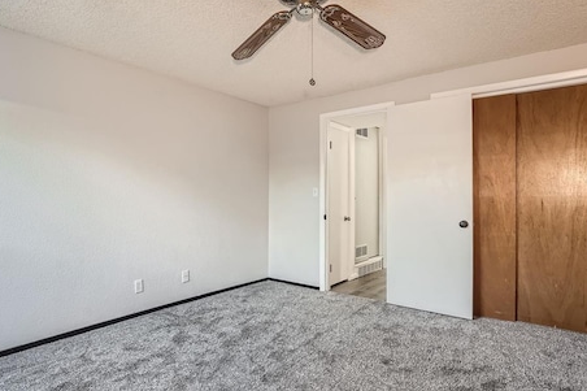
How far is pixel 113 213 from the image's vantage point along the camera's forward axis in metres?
3.19

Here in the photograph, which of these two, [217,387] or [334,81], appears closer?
[217,387]

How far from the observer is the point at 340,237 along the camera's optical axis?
4.69 metres

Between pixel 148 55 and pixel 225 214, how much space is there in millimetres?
1954

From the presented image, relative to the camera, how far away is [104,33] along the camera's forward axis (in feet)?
8.54

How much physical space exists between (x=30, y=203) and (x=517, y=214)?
4.10 m

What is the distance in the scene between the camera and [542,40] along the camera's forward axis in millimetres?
2725

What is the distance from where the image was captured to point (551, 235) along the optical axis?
3.05 metres

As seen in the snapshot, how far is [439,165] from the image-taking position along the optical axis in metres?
3.42

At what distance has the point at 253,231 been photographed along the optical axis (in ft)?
15.1

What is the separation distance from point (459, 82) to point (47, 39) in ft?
11.9

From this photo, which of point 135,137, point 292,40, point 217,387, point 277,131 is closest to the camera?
point 217,387

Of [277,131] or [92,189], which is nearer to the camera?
[92,189]

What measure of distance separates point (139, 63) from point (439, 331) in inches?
142

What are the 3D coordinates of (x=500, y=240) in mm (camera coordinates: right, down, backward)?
(1924, 416, -3264)

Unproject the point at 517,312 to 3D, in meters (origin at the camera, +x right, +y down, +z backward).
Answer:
(2.03, 1.05, -3.21)

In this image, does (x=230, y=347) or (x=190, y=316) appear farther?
(x=190, y=316)

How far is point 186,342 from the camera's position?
2.81 meters

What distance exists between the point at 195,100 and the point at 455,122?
2.74 meters

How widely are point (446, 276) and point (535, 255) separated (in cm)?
77

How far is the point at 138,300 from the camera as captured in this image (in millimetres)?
3392

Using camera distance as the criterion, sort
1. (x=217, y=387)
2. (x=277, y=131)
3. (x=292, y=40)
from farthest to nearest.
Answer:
1. (x=277, y=131)
2. (x=292, y=40)
3. (x=217, y=387)

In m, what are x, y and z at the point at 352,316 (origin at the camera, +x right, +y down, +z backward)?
(0.56, 1.15, -3.39)
